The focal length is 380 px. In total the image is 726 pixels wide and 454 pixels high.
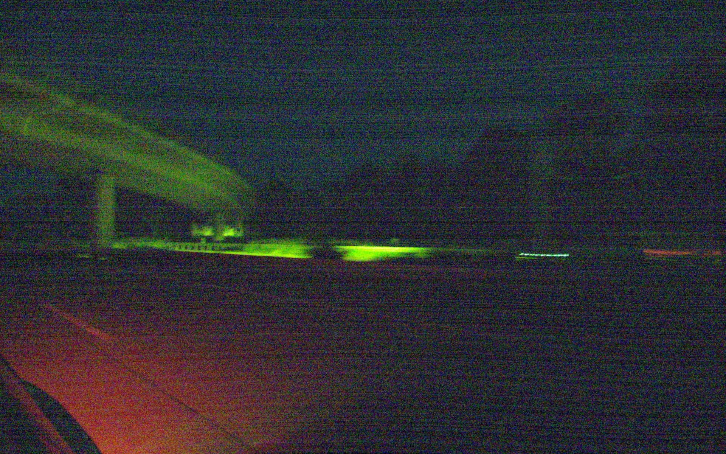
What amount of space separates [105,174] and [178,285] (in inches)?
664

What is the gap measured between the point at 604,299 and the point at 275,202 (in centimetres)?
5926

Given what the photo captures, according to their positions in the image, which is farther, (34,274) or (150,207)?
(150,207)

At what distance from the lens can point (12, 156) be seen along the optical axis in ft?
63.2

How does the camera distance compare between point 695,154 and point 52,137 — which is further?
point 695,154

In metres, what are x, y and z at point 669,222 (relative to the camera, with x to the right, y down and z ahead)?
(24.24, -0.24, 29.27)

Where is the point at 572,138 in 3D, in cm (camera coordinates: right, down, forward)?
(2550, -1006, 4466)

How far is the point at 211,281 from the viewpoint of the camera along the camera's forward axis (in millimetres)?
11409

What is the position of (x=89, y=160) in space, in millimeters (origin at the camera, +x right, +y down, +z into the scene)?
(-14784, -3499, 20851)

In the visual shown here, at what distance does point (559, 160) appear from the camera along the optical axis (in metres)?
43.2

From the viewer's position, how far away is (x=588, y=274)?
5.83 meters

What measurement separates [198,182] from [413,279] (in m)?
27.9

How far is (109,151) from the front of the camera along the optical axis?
20.6m

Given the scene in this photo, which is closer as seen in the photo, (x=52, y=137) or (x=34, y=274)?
(x=34, y=274)

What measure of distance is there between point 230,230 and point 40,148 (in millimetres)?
49596

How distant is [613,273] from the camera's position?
5502mm

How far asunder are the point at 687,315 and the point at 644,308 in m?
0.49

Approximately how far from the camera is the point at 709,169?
46.4 meters

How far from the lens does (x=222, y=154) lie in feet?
98.2

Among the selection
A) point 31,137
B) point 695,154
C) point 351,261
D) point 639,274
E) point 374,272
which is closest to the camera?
point 639,274

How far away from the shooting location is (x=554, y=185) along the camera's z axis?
42.8m

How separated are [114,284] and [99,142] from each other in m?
12.5

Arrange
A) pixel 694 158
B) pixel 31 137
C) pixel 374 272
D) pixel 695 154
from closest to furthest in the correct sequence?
1. pixel 374 272
2. pixel 31 137
3. pixel 695 154
4. pixel 694 158
